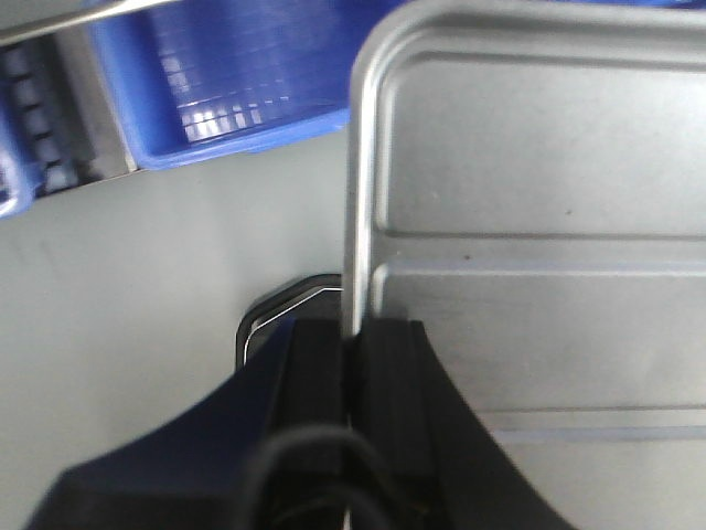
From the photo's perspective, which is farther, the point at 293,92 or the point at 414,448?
the point at 293,92

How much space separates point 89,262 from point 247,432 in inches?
35.84

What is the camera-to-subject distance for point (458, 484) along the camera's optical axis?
0.067 metres

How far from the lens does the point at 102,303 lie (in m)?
0.897

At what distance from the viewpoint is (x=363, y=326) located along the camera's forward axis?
4.40 inches

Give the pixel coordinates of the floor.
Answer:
(131, 308)

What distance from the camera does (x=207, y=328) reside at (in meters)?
0.919

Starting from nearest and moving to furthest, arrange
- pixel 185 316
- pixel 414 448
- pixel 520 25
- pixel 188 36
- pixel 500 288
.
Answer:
pixel 414 448
pixel 520 25
pixel 500 288
pixel 188 36
pixel 185 316

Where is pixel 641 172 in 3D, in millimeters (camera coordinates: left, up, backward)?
(-69, 16, -125)

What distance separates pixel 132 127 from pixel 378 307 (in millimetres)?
546

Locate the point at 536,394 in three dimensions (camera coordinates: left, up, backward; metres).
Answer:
(-0.052, -0.040, -0.143)

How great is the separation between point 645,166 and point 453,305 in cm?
5.4

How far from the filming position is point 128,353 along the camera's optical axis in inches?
35.63

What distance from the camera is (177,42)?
737mm

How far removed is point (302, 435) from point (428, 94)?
0.071 m

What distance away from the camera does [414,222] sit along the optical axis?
123 mm

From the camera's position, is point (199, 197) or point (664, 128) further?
point (199, 197)

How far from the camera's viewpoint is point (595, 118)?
0.116 meters
